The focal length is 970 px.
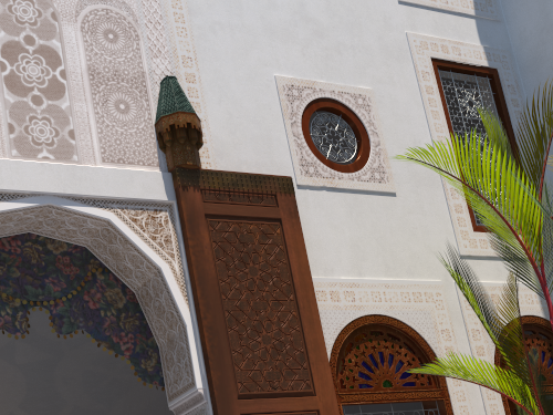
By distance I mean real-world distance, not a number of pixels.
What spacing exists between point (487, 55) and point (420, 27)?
44 cm

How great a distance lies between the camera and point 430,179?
493cm

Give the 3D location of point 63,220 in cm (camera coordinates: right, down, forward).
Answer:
(-84, 5, 384)

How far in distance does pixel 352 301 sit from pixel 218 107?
40.7 inches

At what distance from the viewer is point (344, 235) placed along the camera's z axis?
14.7 feet

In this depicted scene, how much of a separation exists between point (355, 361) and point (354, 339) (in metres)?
0.11

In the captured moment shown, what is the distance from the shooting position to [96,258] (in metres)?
4.05

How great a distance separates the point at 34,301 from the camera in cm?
382

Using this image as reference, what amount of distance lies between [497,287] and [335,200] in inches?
37.8

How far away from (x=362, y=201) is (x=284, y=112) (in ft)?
1.78

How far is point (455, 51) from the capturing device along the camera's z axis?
17.8 ft

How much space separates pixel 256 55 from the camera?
183 inches

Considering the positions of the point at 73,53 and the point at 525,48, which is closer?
the point at 73,53

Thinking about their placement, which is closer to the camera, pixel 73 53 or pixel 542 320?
pixel 73 53

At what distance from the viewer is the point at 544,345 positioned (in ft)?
16.1

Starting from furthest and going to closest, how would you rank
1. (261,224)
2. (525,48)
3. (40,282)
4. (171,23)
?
(525,48) > (171,23) > (261,224) > (40,282)

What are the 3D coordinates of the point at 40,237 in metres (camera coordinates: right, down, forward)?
(-0.97, 0.12, 3.95)

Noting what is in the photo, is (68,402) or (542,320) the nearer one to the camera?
(542,320)

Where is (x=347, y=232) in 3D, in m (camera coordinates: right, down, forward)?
(0.32, 0.12, 4.49)

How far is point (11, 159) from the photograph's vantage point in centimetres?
371

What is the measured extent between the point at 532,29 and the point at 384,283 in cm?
192

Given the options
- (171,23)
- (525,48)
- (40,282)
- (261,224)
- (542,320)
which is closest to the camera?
(40,282)

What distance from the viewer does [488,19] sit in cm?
571
